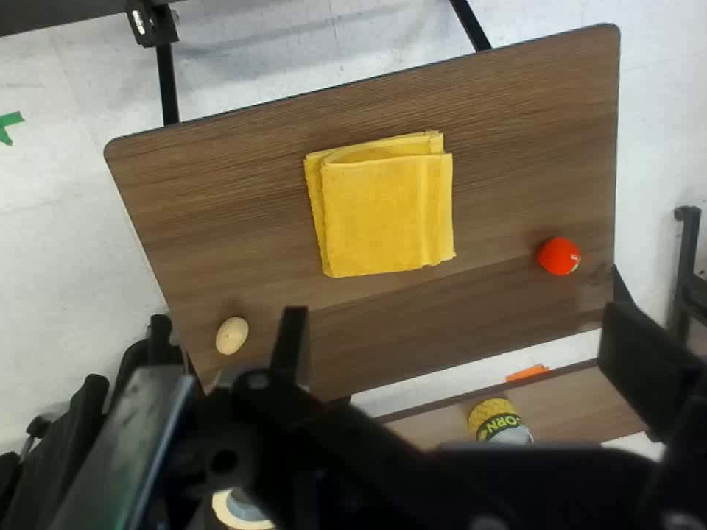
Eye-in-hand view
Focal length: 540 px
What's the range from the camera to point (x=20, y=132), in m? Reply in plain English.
Point (x=20, y=132) lies at roughly 1.2 m from the camera.
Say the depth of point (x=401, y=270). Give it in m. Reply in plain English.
The distance from the camera to point (x=401, y=270) is 0.7 m.
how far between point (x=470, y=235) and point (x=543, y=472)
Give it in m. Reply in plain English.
Measured point to point, point (x=470, y=235) and point (x=543, y=472) are 0.7 m apart.
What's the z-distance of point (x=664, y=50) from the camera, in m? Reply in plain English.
Measured from the camera, point (x=664, y=50) is 1.3 m away.
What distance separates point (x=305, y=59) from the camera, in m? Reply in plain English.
Looking through the camera, point (x=305, y=59) is about 1.2 m away.
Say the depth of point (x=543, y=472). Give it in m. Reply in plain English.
Point (x=543, y=472) lies at roughly 0.1 m from the camera.
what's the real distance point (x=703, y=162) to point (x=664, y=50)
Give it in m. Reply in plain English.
The segment joining point (x=703, y=162) and point (x=664, y=50) has a length of 0.3 m.
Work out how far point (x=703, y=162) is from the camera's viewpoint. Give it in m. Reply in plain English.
The depth at point (x=703, y=162) is 1.4 m.
